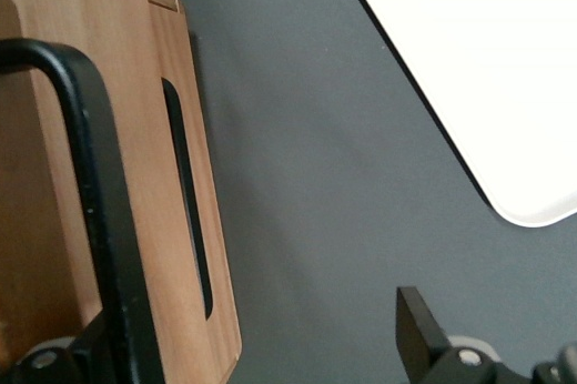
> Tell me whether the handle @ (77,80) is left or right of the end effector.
Left.
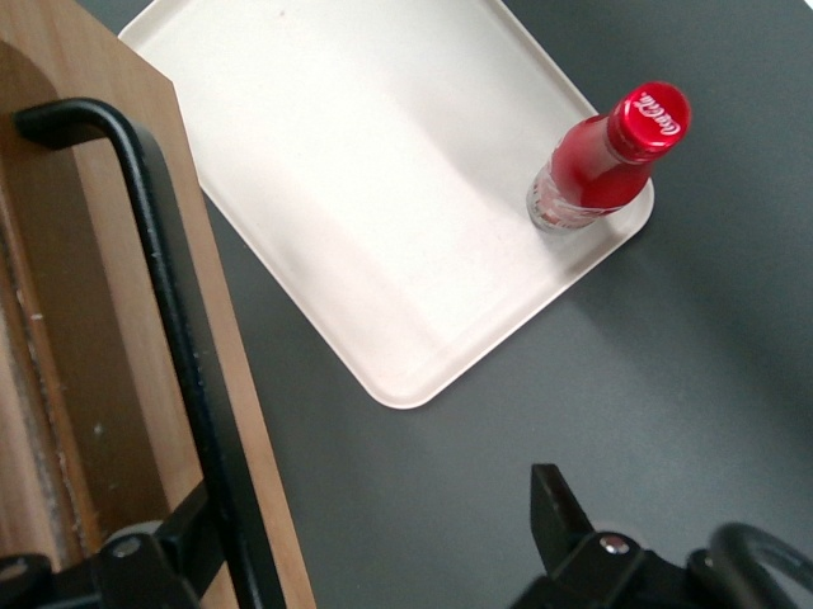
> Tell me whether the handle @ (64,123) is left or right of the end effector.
Left.
